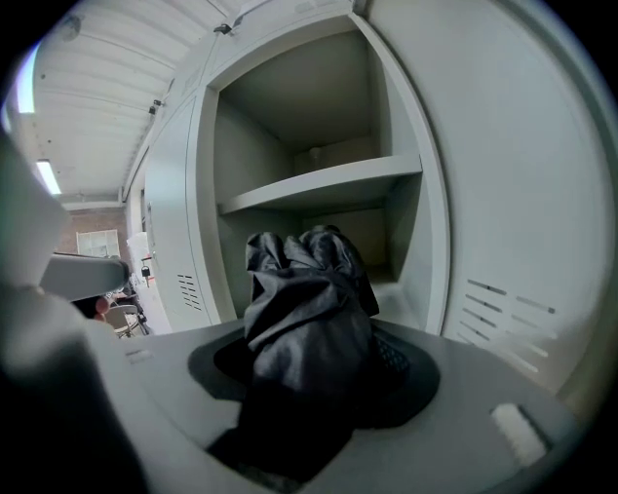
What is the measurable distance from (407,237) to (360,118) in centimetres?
35.7

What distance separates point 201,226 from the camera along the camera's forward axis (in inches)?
6.61

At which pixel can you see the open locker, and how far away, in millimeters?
[412,223], 179 millimeters

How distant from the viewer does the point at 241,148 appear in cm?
25.0

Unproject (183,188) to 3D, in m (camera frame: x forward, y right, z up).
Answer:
(0.171, -0.186, 0.086)

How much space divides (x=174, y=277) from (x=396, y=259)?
468 millimetres

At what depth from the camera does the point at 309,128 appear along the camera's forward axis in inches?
13.99

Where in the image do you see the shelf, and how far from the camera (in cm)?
(329, 183), 15.5 cm

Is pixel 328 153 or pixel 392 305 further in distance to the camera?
pixel 328 153

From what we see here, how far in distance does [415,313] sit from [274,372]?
20.5cm

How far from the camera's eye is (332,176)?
0.152m

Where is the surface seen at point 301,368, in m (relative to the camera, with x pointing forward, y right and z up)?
(0.063, -0.004, -0.063)

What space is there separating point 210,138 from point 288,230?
311 mm

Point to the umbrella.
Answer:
(304, 311)

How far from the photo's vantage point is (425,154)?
0.073m

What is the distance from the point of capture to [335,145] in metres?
0.449

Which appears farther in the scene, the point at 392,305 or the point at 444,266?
the point at 392,305

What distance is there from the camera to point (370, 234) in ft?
1.546

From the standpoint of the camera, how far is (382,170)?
0.132 m

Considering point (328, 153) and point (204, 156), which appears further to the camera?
point (328, 153)
